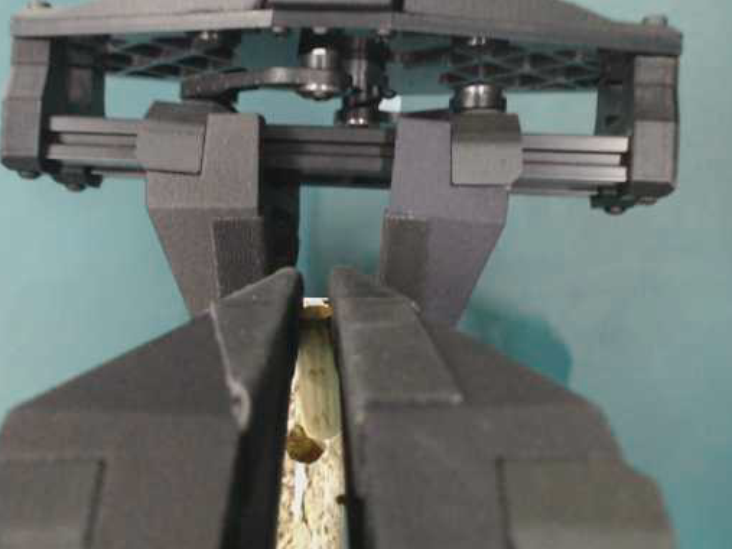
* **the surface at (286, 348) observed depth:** 132 millimetres
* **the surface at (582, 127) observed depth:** 311 millimetres
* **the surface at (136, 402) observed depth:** 92 millimetres
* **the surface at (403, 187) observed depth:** 197 millimetres
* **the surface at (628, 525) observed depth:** 79 millimetres
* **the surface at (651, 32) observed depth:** 201 millimetres
